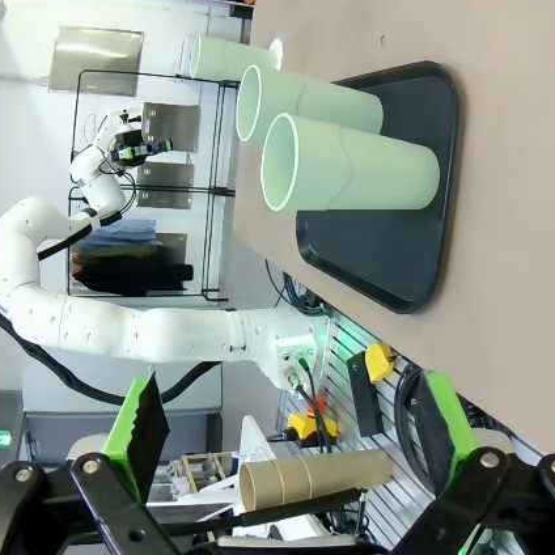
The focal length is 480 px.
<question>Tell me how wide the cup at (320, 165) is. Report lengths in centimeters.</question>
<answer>~7.2 centimeters</answer>
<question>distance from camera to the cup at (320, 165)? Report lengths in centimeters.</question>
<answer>~38.5 centimeters</answer>
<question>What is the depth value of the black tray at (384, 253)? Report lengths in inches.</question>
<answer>~21.1 inches</answer>
